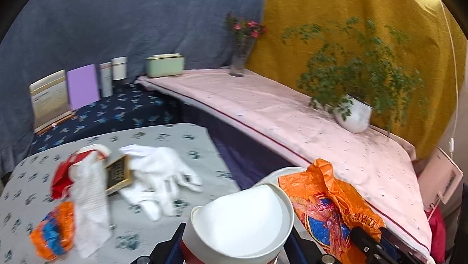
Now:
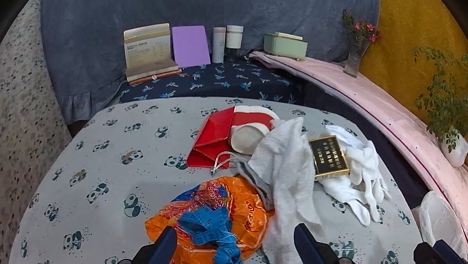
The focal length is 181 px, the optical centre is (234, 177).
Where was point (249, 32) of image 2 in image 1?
[133, 60]
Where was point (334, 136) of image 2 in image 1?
[126, 155]
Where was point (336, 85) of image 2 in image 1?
[192, 94]
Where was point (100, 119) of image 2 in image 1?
[16, 173]
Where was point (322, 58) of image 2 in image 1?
[209, 66]
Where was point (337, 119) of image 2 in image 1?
[178, 129]
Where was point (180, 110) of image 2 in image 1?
[59, 156]
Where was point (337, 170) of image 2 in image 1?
[120, 182]
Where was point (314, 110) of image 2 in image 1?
[159, 127]
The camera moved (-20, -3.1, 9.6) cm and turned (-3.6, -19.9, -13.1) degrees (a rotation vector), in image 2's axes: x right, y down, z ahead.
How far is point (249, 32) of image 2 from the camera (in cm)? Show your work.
In image 1: (133, 60)
Lens distortion: too large to triangulate
Depth ≈ 70.0 cm
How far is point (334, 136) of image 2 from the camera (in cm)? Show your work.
In image 1: (126, 155)
Lens distortion: too large to triangulate
Depth ≈ 20.8 cm
